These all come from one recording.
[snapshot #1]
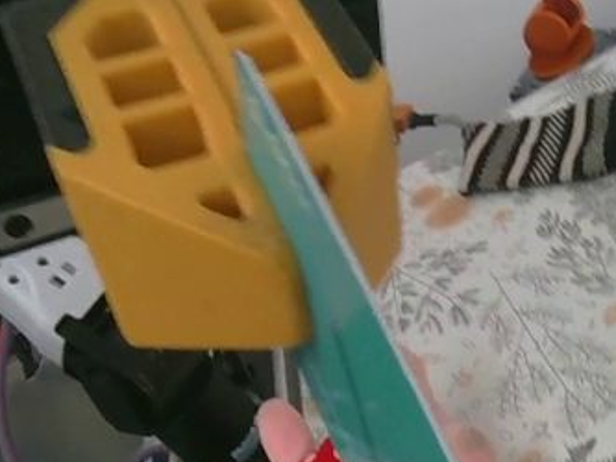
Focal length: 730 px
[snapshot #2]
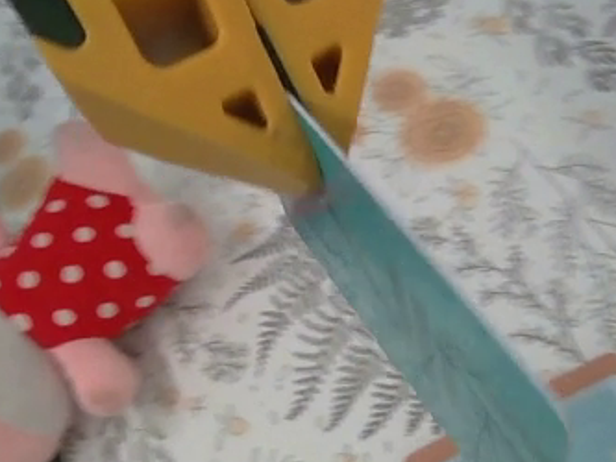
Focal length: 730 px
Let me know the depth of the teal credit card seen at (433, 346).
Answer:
around 0.103 m
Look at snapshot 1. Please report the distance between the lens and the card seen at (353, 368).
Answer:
around 0.084 m
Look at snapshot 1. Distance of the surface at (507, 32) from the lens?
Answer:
around 0.705 m
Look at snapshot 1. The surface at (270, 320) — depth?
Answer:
around 0.101 m
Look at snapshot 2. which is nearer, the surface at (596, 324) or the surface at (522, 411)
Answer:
the surface at (522, 411)
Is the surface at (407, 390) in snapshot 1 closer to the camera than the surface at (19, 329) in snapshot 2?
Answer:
yep
